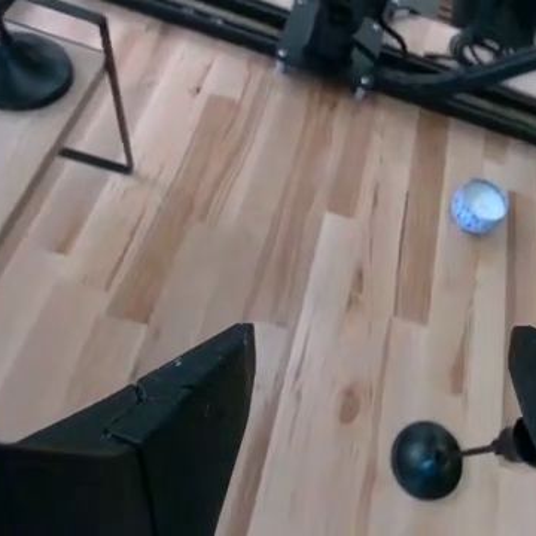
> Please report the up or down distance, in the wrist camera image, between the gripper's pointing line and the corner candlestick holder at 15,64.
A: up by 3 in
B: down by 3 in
A
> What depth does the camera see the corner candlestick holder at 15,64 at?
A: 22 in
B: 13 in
B
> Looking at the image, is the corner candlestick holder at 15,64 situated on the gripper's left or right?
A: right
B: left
B
